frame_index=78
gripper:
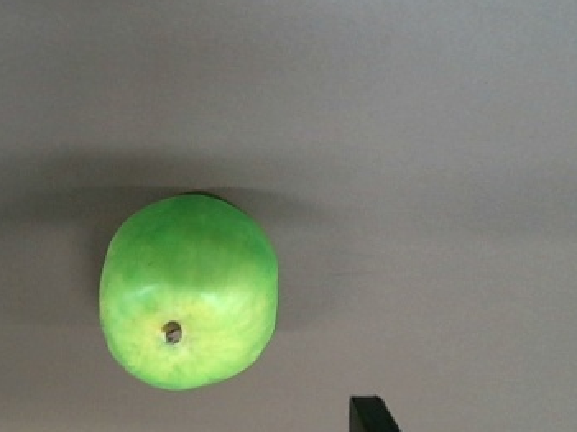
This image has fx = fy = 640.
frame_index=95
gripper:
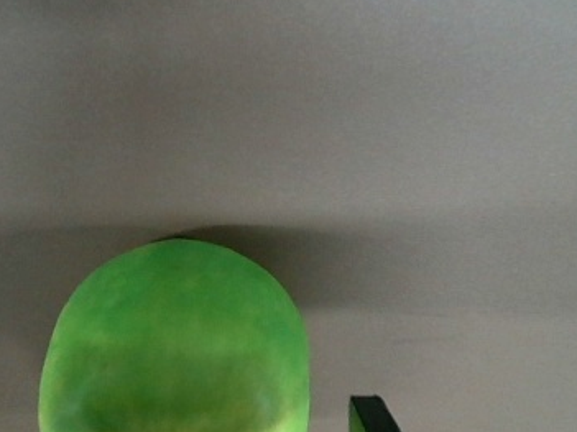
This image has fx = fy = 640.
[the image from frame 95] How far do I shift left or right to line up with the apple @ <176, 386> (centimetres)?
0.4 centimeters to the right
